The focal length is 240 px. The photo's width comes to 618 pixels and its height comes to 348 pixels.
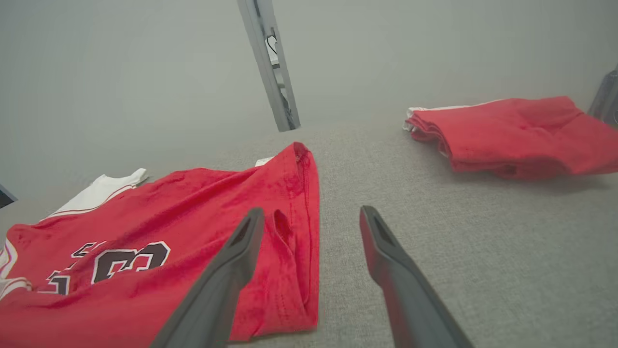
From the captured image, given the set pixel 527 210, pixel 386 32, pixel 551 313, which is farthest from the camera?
pixel 386 32

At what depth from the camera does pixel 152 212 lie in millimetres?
281

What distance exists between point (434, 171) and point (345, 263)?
14.2 cm

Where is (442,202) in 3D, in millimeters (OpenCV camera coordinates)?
(122, 26, 216)

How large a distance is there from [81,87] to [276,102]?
1.665 ft

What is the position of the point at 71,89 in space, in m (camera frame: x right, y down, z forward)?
(-0.623, -0.221, 0.596)

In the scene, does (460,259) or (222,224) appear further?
(222,224)

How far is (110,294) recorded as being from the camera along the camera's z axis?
0.641ft

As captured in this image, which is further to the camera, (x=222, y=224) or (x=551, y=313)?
(x=222, y=224)

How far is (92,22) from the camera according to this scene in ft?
1.70

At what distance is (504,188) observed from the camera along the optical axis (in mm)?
214

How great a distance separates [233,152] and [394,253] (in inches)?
14.26

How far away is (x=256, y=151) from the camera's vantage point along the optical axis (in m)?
0.38

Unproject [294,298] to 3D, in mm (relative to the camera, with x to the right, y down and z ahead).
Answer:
(-10, 84, 160)

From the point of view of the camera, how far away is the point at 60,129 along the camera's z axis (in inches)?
25.67

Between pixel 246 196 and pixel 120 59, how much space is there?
589 mm

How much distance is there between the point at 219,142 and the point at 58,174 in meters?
0.54

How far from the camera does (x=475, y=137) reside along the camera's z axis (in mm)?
219

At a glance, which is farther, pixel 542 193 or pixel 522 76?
pixel 522 76

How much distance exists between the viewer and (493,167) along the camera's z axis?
0.22m

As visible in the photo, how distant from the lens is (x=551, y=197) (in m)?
0.20

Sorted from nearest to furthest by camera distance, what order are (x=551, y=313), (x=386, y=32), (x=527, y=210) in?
(x=551, y=313) → (x=527, y=210) → (x=386, y=32)

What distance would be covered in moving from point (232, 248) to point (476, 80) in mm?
793
